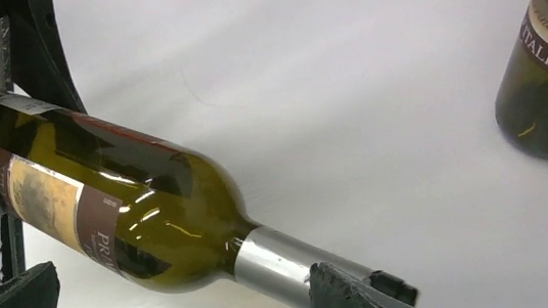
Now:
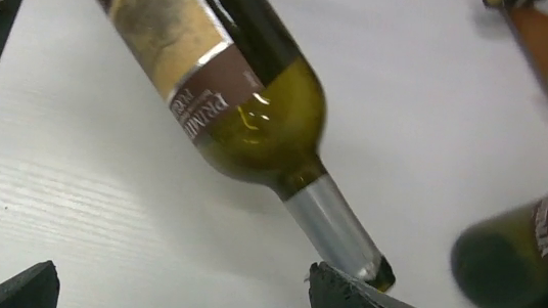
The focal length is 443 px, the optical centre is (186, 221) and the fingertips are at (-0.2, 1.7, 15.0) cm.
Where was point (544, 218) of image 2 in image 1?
[531, 38]
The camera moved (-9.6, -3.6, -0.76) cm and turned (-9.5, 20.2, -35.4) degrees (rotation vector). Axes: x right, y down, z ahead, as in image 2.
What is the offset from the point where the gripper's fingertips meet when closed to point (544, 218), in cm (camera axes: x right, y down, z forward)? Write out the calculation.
In image 1: (531, 38)
Lens distortion: small
With the camera's turn undone = (531, 38) rotated by (9.5, -20.2, 35.4) degrees = (394, 158)
Disparity in x = 394 - 544 = -150 px
Pixels from centre = 394 - 186 = 208 px
Depth = (focal length * move right - pixels from centre * move ahead) / disparity = (443 * (-9.6) - 208 * (-0.76)) / (-150) = (-4252.8 - (-158.08)) / (-150) = -4094.72 / (-150) = 27.3 cm
Right of the camera: about 22.3 cm
Down from the camera: about -0.2 cm
From the fingertips = (right, down, depth) - fingertips = (22.3, -0.2, 27.3) - (-0.2, 1.7, 15.0) = (22.5, -1.9, 12.3) cm
Would the fingertips close on that exact spot? no
